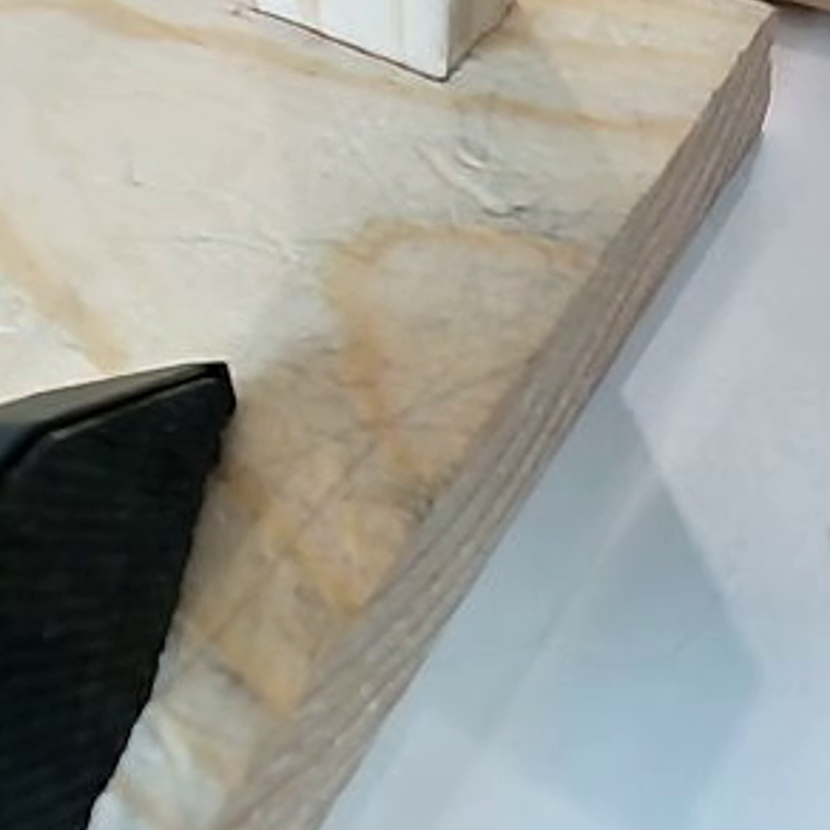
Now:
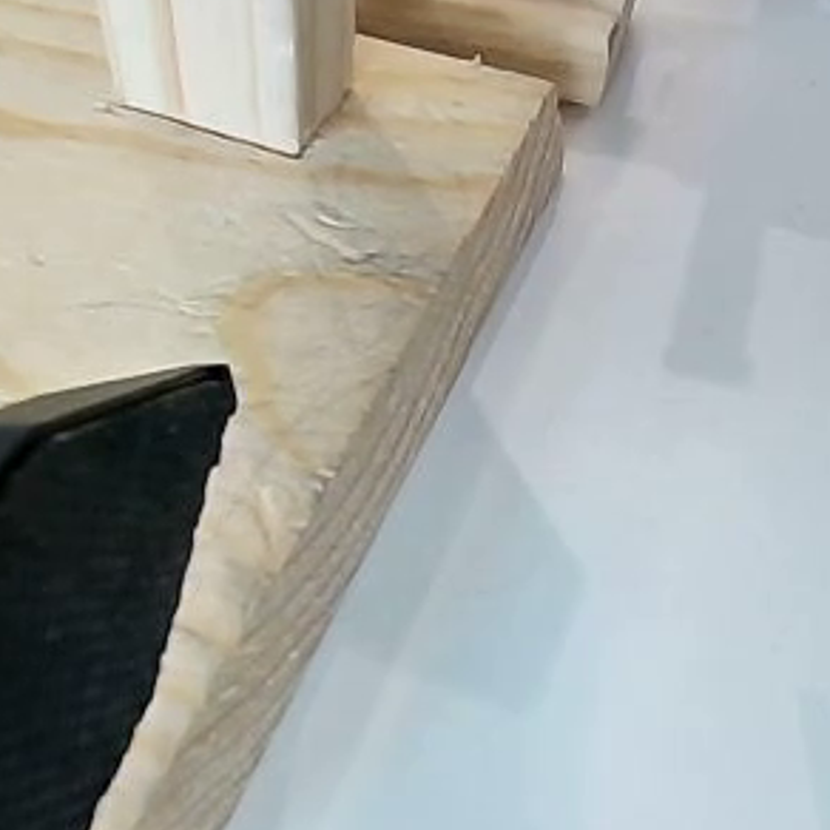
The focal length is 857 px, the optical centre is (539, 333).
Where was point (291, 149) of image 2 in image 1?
[436, 70]
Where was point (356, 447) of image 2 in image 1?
[476, 455]
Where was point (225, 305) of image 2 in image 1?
[337, 254]
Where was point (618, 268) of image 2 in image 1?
[827, 254]
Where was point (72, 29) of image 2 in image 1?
out of view
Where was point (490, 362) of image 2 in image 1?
[652, 357]
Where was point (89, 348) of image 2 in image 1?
[174, 290]
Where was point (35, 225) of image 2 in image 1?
[138, 139]
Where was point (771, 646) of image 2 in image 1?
out of view
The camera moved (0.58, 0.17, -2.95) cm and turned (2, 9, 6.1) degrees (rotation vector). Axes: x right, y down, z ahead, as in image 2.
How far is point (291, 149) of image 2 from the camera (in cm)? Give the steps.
In image 1: (436, 70)
Lens distortion: small
Without the rotation = (436, 70) rotated by (-2, -9, -6.1) degrees = (271, 114)
Parallax in y = 114 - 149 = -35 px
Pixels from centre = 114 - 333 = -219 px
Depth = (focal length * move down - pixels from centre * move ahead) / parallax = (857 * 0.17 - (-219) * (-2.95)) / (-35) = (145.69 - 646.05) / (-35) = -500.36 / (-35) = 14.3 cm
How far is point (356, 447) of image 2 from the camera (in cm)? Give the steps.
In image 1: (476, 455)
Lens distortion: small
Without the rotation = (476, 455) rotated by (-2, -9, -6.1) degrees = (353, 502)
Parallax in y = 502 - 447 = 55 px
Pixels from centre = 502 - 333 = 169 px
Depth = (focal length * move down - pixels from centre * move ahead) / parallax = (857 * 0.17 - 169 * (-2.95)) / 55 = (145.69 - (-498.55)) / 55 = 644.24 / 55 = 11.7 cm
